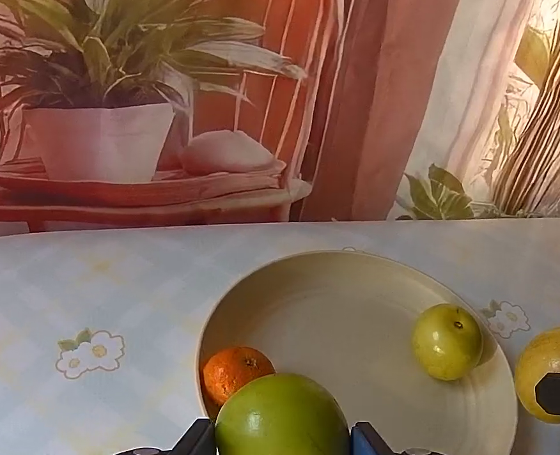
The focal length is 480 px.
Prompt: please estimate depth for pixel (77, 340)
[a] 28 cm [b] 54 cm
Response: [a]

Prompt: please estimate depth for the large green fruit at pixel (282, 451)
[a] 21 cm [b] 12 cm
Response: [b]

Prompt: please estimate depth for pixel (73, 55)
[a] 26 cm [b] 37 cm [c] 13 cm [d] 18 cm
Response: [b]

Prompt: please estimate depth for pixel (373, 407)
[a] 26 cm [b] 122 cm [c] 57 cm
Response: [a]

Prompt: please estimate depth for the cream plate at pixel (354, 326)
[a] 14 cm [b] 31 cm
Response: [b]

